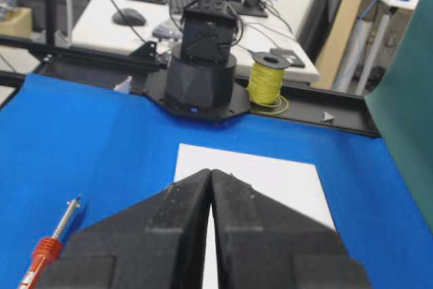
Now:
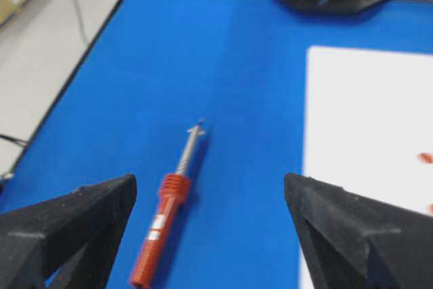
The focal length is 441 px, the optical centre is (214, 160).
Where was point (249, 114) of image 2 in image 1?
[123, 193]
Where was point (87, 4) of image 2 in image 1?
out of view
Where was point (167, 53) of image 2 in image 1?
[55, 138]
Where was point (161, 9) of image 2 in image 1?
[54, 101]
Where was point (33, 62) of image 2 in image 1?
out of view
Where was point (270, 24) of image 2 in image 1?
[150, 124]
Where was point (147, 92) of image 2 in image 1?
[31, 169]
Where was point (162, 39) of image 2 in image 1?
[52, 126]
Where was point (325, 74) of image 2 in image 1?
[191, 167]
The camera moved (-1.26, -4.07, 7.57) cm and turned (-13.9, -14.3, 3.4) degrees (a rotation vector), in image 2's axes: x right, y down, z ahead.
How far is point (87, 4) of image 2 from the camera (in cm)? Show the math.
In image 1: out of view, so can't triangulate
Depth by eye ≈ 66.8 cm
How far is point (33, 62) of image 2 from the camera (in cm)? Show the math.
In image 1: out of view, so can't triangulate
Depth by eye ≈ 57.7 cm
